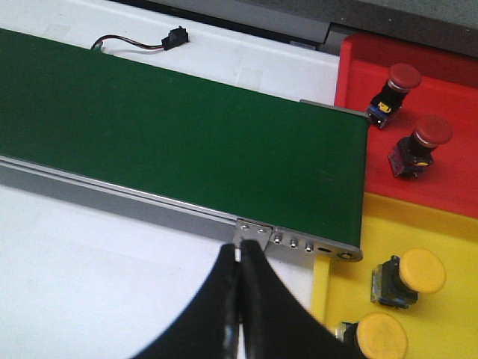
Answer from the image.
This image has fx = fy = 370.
Operator: Scanning the gripper left-to-right across the camera view, does it line up with the yellow button located at (422, 271) after or before crossing where it is now?
Robot: after
Operator: If this image were displayed normally, would the part of the yellow tray located at (441, 324) show up on the left or right half?
Robot: right
Operator: After flipping this image so left swaps with right, is the yellow button located at (422, 271) on the right or left?
Robot: left
